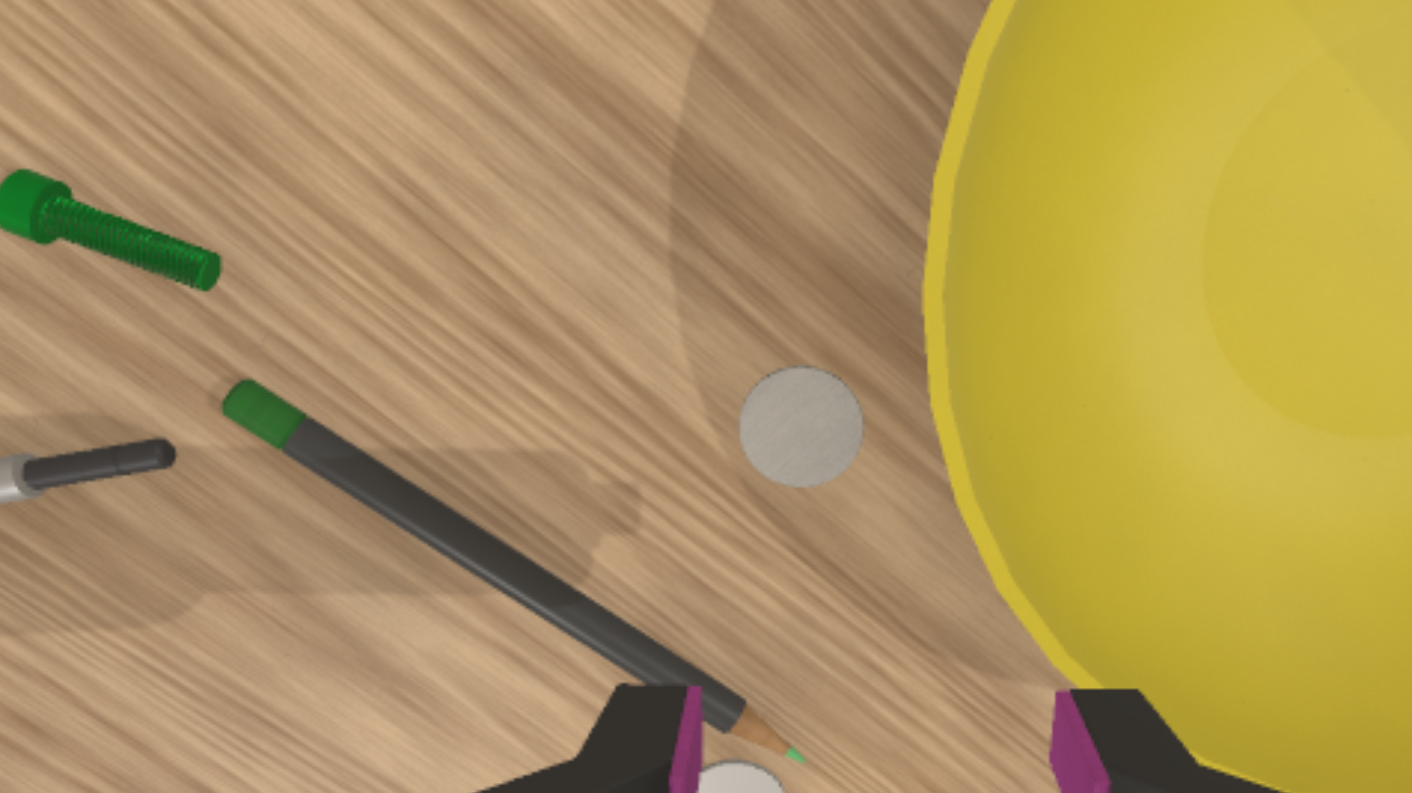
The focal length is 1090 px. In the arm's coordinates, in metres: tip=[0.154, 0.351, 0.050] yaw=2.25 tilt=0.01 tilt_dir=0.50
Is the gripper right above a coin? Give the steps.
Coin: pixel (801, 426)
Where the gripper would land: (850, 484)
Offset right in the image ≈ -0.011 m
Offset up in the image ≈ 0.013 m
Image right, in the arm's axes = (cos(yaw), sin(yaw)) = (cos(2.25), sin(2.25)) = (-0.628, 0.778)
Image up, in the arm's axes = (-sin(yaw), cos(yaw)) = (-0.778, -0.628)
Move = offset right × image right + offset up × image up = -0.011 × (-0.628, 0.778) + 0.013 × (-0.778, -0.628) = (-0.003, -0.017) m
New position = tip + move = (0.154, 0.351) + (-0.003, -0.017) = (0.151, 0.334) m
Distance to move = √((-0.003)² + (-0.017)²) = 0.017 m
Lined up (within 0.02 m)? 0.017 < 0.02, so yes
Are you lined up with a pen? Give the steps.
Pen: pixel (488, 556)
Where the gripper would land: (850, 484)
Offset right in the image ≈ -0.075 m
Offset up in the image ≈ -0.014 m
Image right, in the arm's axes = (cos(yaw), sin(yaw)) = (cos(2.25), sin(2.25)) = (-0.628, 0.778)
Image up, in the arm's axes = (-sin(yaw), cos(yaw)) = (-0.778, -0.628)
Move = offset right × image right + offset up × image up = -0.075 × (-0.628, 0.778) + (-0.014) × (-0.778, -0.628) = (0.058, -0.050) m
New position = tip + move = (0.154, 0.351) + (0.058, -0.050) = (0.212, 0.301) m
Distance to move = √(0.058² + (-0.050)²) = 0.077 m
Lined up (within 0.02 m)? 0.077 ≥ 0.02, so no
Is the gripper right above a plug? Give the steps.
Plug: pixel (31, 473)
Where the gripper would land: (850, 484)
Offset right in the image ≈ -0.167 m
Offset up in the image ≈ 0.002 m
Image right, in the arm's axes = (cos(yaw), sin(yaw)) = (cos(2.25), sin(2.25)) = (-0.628, 0.778)
Image up, in the arm's axes = (-sin(yaw), cos(yaw)) = (-0.778, -0.628)
Move = offset right × image right + offset up × image up = -0.167 × (-0.628, 0.778) + 0.002 × (-0.778, -0.628) = (0.103, -0.131) m
New position = tip + move = (0.154, 0.351) + (0.103, -0.131) = (0.257, 0.220) m
Distance to move = √(0.103² + (-0.131)²) = 0.167 m
Lined up (within 0.02 m)? 0.167 ≥ 0.02, so no
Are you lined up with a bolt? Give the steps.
Bolt: pixel (99, 230)
Where the gripper would land: (850, 484)
Offset right in the image ≈ -0.141 m
Offset up in the image ≈ 0.051 m
Image right, in the arm's axes = (cos(yaw), sin(yaw)) = (cos(2.25), sin(2.25)) = (-0.628, 0.778)
Image up, in the arm's axes = (-sin(yaw), cos(yaw)) = (-0.778, -0.628)
Move = offset right × image right + offset up × image up = -0.141 × (-0.628, 0.778) + 0.051 × (-0.778, -0.628) = (0.049, -0.142) m
New position = tip + move = (0.154, 0.351) + (0.049, -0.142) = (0.203, 0.209) m
Distance to move = √(0.049² + (-0.142)²) = 0.150 m
Lined up (within 0.02 m)? 0.150 ≥ 0.02, so no
